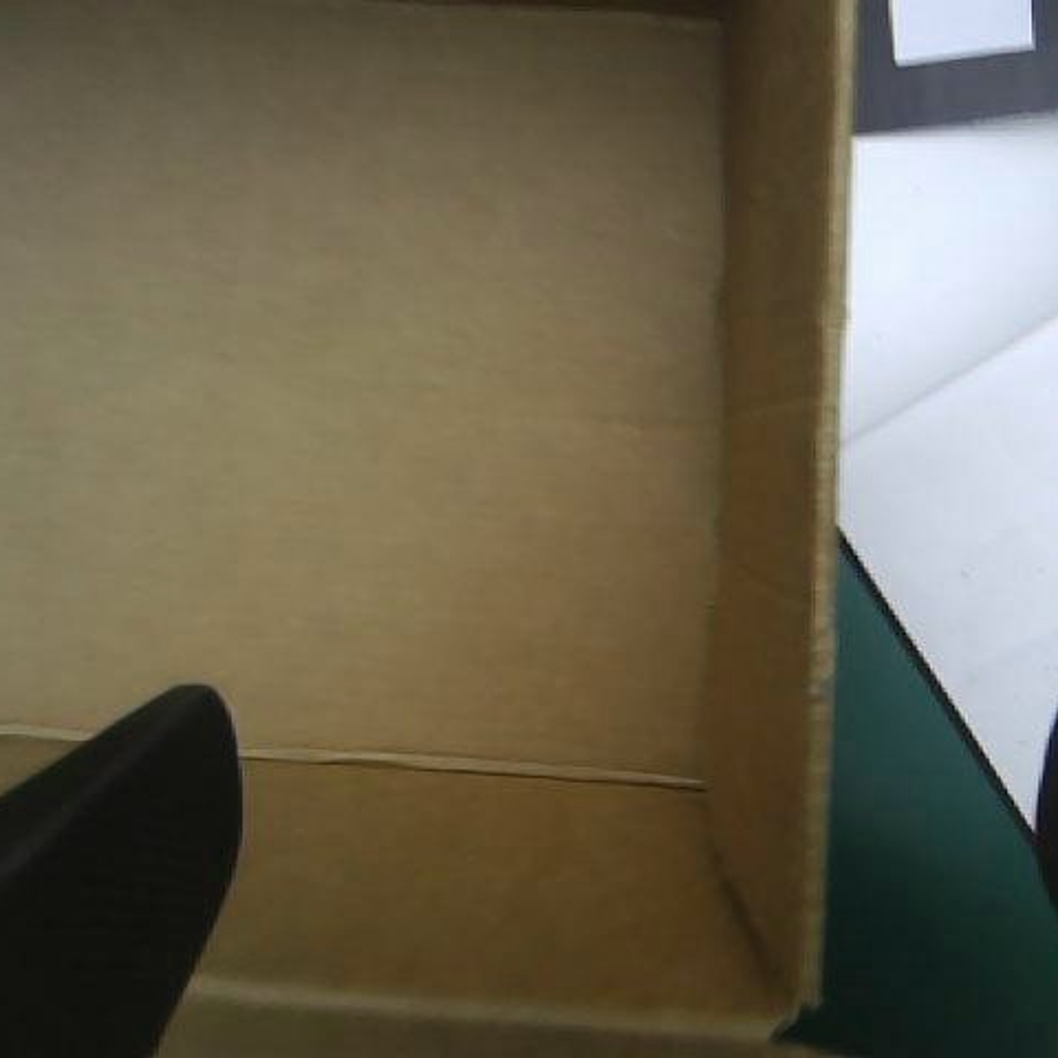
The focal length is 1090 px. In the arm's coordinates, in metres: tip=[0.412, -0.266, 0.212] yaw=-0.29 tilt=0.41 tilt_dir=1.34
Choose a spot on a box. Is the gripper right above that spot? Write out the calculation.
Box: pixel (378, 347)
Spot straight below the gripper: (640, 637)
Offset right in the picture ≈ -0.064 m
Offset up in the picture ≈ 0.068 m
Picture right, in the arm's axes = (cos(yaw), sin(yaw)) = (cos(-0.29), sin(-0.29)) = (0.958, -0.286)
Picture up, in the arm's axes = (-sin(yaw), cos(yaw)) = (0.286, 0.958)
Move = offset right × picture right + offset up × picture up = -0.064 × (0.958, -0.286) + 0.068 × (0.286, 0.958) = (-0.042, 0.083) m
Goal = tip + move = (0.412, -0.266) + (-0.042, 0.083) = (0.370, -0.183) m
Length of the move = √((-0.042)² + 0.083²) = 0.093 m
Lined up (within 0.02 m)? 0.093 ≥ 0.02, so no
